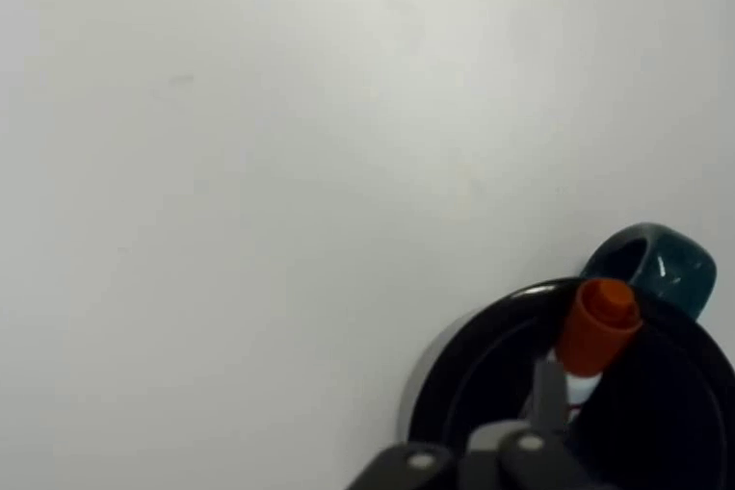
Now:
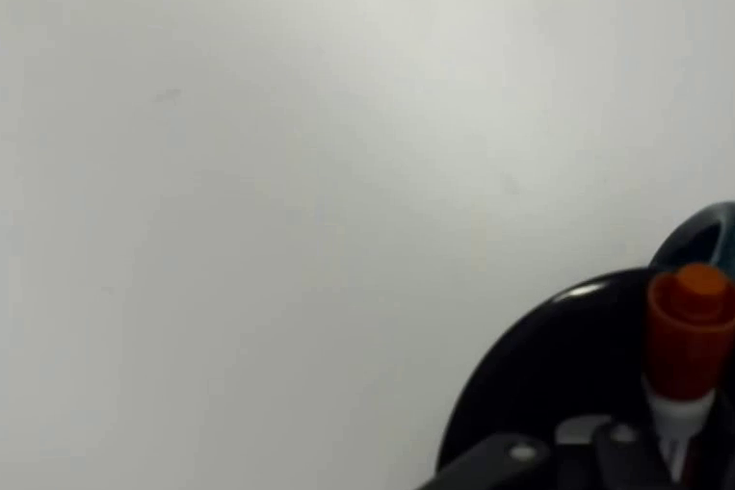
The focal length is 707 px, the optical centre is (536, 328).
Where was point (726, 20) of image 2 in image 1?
[672, 62]
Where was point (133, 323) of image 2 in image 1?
[140, 284]
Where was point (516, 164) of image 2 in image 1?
[483, 172]
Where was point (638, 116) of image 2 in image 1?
[590, 140]
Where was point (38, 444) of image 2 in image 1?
[50, 382]
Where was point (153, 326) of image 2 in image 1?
[157, 288]
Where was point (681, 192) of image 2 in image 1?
[620, 208]
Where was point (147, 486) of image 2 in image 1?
[146, 424]
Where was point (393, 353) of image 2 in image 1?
[365, 327]
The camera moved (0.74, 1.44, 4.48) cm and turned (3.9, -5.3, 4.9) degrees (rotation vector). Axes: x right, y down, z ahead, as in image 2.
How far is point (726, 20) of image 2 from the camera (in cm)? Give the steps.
In image 1: (672, 62)
Lens distortion: small
Corrected for the turn = (672, 62) rotated by (-3.9, 5.3, -4.9) degrees = (716, 97)
Shift in y = 97 − 20 = 77 px
Pixels from centre = 97 − 328 = -231 px
Depth = (focal length × move down − pixels from centre × move ahead) / shift = (707 × 1.44 − (-231) × 4.48) / 77 = (1018.08 − (-1034.88)) / 77 = 2052.96 / 77 = 26.7 cm
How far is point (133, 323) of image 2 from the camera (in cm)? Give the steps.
In image 1: (140, 284)
Lens distortion: small
Corrected for the turn = (140, 284) rotated by (-3.9, 5.3, -4.9) degrees = (222, 363)
Shift in x = 222 − 133 = 89 px
Pixels from centre = 222 − 536 = -314 px
Depth = (focal length × move right − pixels from centre × move ahead) / shift = (707 × 0.74 − (-314) × 4.48) / 89 = (523.18 − (-1406.72)) / 89 = 1929.9 / 89 = 21.7 cm
